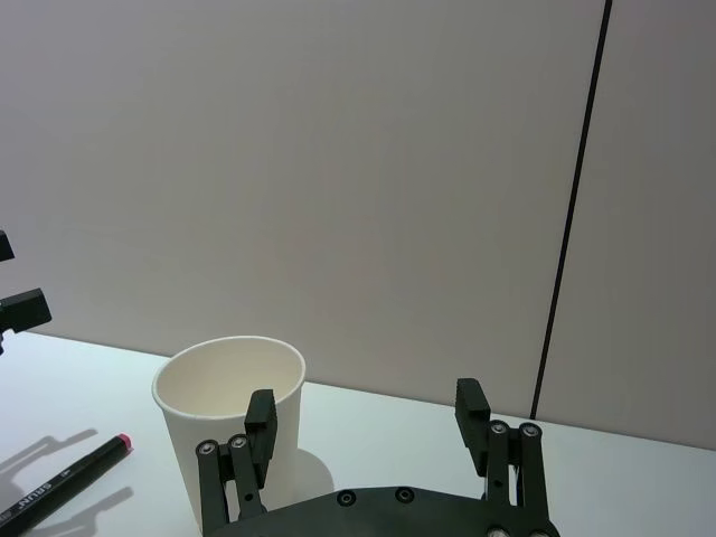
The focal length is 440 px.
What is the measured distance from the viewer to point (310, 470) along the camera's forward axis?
0.345 metres

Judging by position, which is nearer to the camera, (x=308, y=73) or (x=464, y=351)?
(x=308, y=73)

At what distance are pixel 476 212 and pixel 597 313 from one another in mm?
127

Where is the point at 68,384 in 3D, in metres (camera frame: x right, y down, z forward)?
(-0.288, 0.116, 0.439)

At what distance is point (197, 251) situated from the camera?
1.394 ft

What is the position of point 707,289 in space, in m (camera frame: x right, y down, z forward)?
(0.259, 0.015, 0.320)

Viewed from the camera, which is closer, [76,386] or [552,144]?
[552,144]

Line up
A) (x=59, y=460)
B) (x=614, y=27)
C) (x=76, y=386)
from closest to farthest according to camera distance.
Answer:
(x=614, y=27), (x=59, y=460), (x=76, y=386)

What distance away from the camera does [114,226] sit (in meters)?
0.439

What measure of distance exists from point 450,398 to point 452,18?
314 millimetres

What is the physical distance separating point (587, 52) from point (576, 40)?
10 millimetres

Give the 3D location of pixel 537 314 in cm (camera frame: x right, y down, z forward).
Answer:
(15.0, 3.8, 36.0)

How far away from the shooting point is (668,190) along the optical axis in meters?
0.305

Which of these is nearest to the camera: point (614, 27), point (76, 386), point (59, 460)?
point (614, 27)

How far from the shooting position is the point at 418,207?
0.355 m

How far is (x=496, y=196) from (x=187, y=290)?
1.008 ft

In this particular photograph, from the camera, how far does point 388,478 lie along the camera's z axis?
0.338 metres

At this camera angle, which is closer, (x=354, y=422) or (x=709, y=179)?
(x=709, y=179)

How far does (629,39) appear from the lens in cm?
28.0

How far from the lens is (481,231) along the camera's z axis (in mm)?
348

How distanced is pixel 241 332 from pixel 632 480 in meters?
0.359

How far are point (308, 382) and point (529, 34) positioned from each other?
13.92 inches

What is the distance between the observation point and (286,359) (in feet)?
0.957
